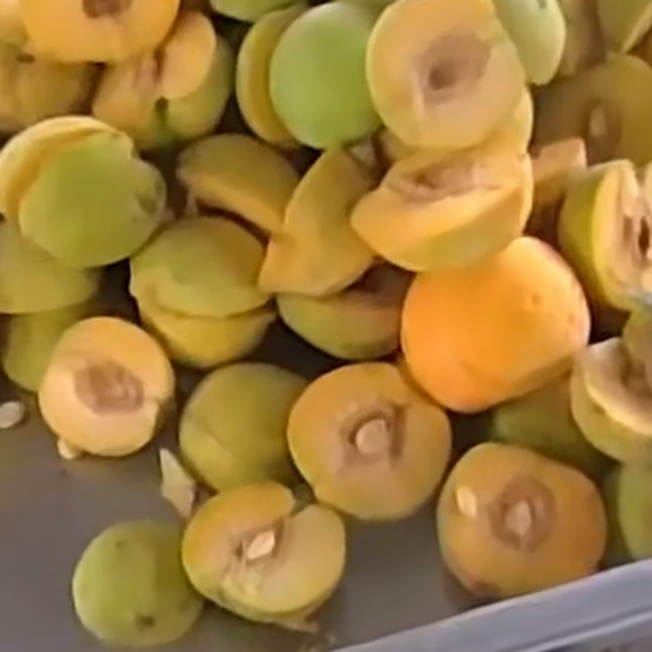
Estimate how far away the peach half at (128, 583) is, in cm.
48.6
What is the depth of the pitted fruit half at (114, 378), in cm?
54.4
